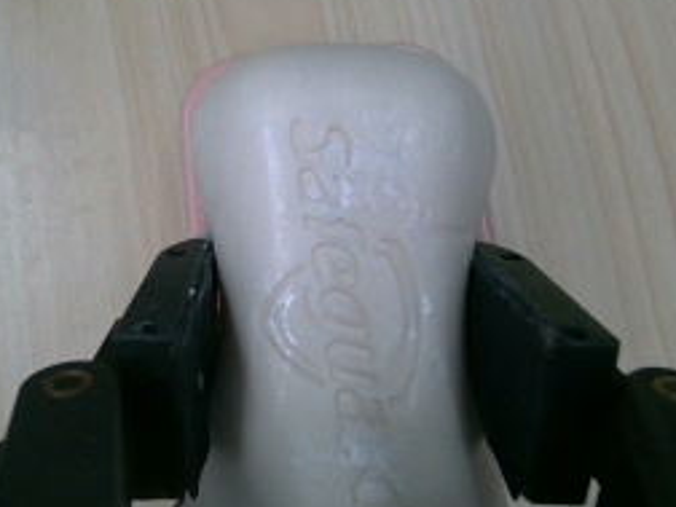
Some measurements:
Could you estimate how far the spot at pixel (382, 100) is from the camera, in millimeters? Its depth is about 75 mm.
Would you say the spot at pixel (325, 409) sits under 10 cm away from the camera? yes
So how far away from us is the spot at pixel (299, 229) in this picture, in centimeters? It's 7.2 cm away.
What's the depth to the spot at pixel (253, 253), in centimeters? Roughly 7.3 cm from the viewpoint.
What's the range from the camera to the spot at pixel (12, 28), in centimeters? Looks like 19.3 cm.
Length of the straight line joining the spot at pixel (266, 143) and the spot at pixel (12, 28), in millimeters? roughly 172 mm
